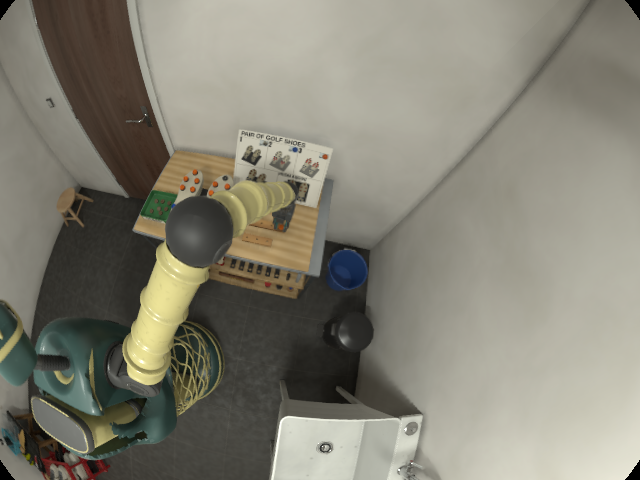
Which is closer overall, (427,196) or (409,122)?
(409,122)

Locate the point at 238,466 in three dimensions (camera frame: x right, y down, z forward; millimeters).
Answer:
(-596, 1655, 1060)

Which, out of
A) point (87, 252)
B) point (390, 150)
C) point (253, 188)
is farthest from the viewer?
point (87, 252)

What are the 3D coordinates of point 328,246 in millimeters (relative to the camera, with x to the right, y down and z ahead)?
(70, 53, 1915)

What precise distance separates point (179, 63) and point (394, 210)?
1.395 m

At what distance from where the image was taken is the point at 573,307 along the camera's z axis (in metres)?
0.314

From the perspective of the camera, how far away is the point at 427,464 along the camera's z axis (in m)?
0.558

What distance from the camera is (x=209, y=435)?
112.8 centimetres

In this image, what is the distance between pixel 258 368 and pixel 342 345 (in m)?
0.648

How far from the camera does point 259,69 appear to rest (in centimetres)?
69.0

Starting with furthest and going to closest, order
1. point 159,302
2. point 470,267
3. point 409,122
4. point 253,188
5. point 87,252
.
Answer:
point 87,252, point 409,122, point 470,267, point 253,188, point 159,302

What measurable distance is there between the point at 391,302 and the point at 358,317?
0.743 ft

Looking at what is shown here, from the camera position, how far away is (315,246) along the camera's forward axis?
105.7 centimetres

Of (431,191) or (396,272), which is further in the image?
(396,272)

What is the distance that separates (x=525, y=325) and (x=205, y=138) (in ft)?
5.022

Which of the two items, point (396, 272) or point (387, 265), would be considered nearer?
point (396, 272)

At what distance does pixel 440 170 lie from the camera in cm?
102.2

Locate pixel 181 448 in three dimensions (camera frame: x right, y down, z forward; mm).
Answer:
(-1023, 1541, 1014)

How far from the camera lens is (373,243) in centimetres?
186.3

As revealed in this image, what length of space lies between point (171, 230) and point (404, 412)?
1201 mm

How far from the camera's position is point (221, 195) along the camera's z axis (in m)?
0.387

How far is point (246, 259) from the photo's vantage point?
3.174 feet

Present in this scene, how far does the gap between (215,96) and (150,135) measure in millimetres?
570
